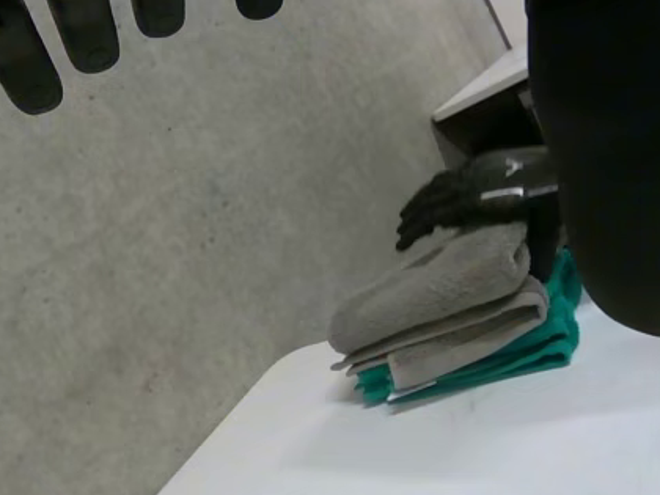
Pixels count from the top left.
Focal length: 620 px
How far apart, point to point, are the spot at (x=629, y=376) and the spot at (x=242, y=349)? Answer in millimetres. About 547 mm apart.
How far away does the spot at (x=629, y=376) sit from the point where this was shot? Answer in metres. It's 0.487 m away.
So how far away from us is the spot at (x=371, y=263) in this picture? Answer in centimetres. It's 126.1 cm away.
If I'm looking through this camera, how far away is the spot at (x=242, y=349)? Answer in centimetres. 90.0 cm, roughly.
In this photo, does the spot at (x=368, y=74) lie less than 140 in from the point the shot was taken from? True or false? true
